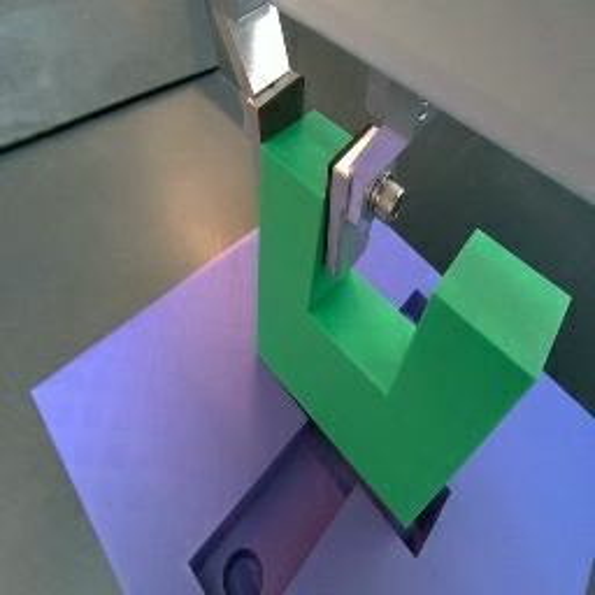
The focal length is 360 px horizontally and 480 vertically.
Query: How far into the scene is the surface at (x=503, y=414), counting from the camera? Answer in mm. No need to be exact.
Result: 100 millimetres
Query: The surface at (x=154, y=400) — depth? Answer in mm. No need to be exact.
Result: 183 millimetres
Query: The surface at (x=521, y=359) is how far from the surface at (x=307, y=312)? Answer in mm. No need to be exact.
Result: 77 millimetres
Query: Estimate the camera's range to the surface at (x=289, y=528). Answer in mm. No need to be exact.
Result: 184 millimetres
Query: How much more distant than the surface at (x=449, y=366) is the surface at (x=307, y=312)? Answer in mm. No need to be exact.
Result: 42 millimetres
